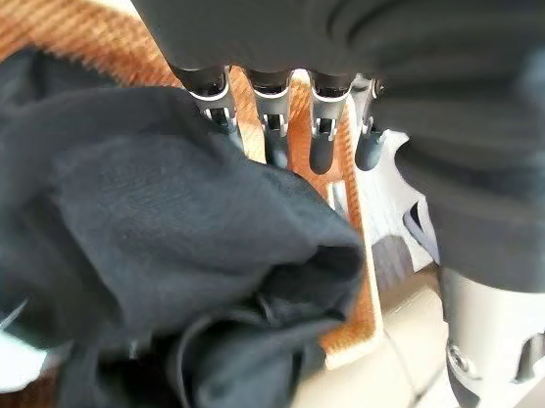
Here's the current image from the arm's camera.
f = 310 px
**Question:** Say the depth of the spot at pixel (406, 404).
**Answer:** 354 millimeters from the camera.

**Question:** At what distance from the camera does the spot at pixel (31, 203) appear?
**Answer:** Approximately 143 millimeters.

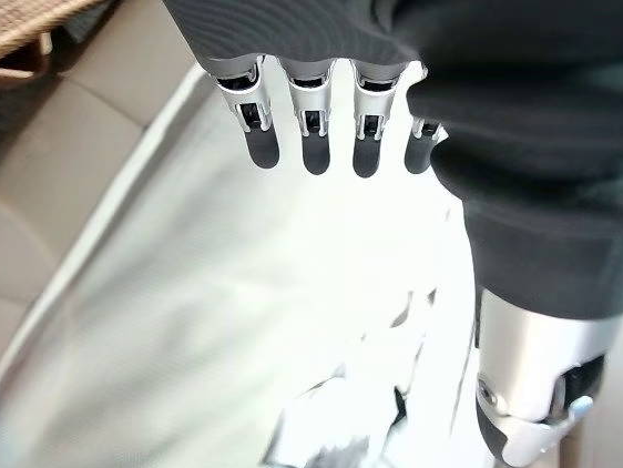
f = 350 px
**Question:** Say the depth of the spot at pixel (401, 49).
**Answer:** 71 millimeters from the camera.

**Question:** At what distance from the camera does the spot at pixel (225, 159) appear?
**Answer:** Approximately 405 millimeters.

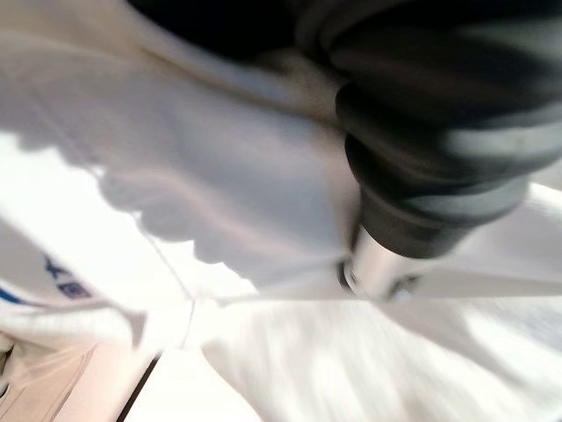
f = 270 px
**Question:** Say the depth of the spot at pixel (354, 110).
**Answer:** 66 millimeters from the camera.

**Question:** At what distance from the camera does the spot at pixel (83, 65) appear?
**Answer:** Approximately 85 millimeters.

